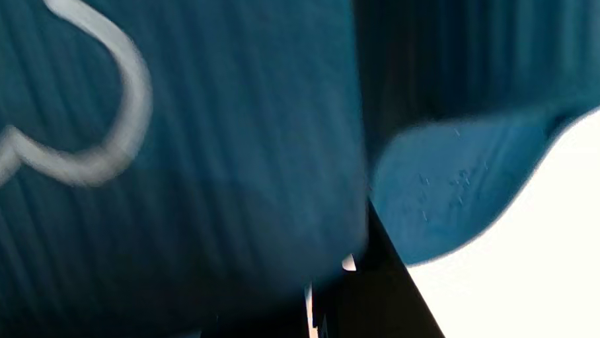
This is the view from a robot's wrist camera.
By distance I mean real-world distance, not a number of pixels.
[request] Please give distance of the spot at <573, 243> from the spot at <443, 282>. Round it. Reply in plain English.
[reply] The distance separating the spot at <573, 243> and the spot at <443, 282> is roughly 4 inches.
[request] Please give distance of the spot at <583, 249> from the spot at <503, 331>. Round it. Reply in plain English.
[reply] The distance separating the spot at <583, 249> and the spot at <503, 331> is roughly 4 inches.
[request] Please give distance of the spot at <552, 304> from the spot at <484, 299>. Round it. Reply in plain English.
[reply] The distance separating the spot at <552, 304> and the spot at <484, 299> is roughly 3 inches.
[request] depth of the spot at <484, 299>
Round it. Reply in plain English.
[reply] Looking through the camera, the spot at <484, 299> is about 13 inches away.
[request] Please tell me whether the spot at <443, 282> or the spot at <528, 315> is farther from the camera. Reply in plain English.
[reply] Comparing the spot at <443, 282> with the spot at <528, 315>, the object at greater depth is the spot at <528, 315>.
